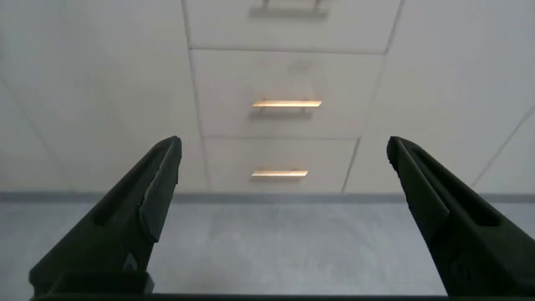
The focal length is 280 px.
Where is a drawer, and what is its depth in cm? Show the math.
Position in the image: (348, 26)
Edge pixels: (190, 26), (391, 26)
Apparent size = 391 - 190 = 201 px
True size ≈ 40.3 cm
Depth = focal length * true size / apparent size = 280 * 40.3 / 201 = 56.1 cm
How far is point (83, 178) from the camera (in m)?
0.806
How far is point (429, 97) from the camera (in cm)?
67.0
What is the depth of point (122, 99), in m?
0.635
